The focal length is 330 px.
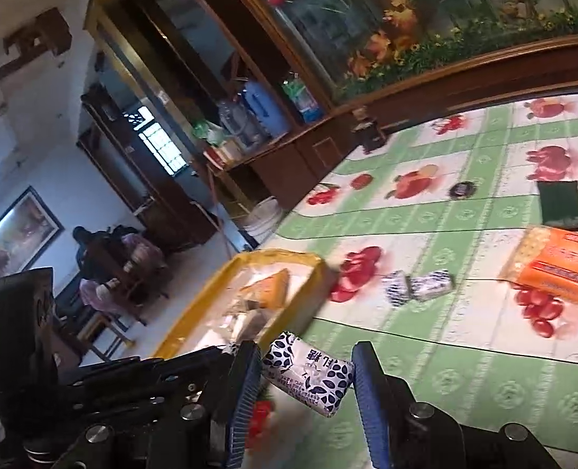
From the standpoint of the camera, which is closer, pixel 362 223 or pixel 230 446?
pixel 230 446

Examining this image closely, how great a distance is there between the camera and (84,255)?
272.9cm

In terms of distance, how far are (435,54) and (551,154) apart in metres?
1.00

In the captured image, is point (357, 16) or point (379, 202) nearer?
point (379, 202)

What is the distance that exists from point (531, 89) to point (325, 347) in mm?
1175

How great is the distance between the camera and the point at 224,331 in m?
0.34

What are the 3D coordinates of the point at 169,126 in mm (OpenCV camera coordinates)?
(-922, -852, 2314)

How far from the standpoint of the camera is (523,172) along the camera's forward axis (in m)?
0.31

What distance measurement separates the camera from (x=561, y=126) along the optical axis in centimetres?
32.2

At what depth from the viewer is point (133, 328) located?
10.278ft

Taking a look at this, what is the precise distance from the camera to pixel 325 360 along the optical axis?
111mm

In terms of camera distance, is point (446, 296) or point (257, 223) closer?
point (446, 296)

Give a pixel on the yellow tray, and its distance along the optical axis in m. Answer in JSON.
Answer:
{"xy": [215, 296], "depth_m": 0.469}

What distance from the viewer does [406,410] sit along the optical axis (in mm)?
75

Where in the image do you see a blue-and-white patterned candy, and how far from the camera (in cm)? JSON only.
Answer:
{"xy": [308, 374], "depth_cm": 10.7}

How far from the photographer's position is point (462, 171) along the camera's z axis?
394 mm

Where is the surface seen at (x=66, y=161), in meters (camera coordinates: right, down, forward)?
(-3.527, -1.245, 4.215)

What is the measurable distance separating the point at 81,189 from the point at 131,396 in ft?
17.57

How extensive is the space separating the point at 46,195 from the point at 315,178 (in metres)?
4.58
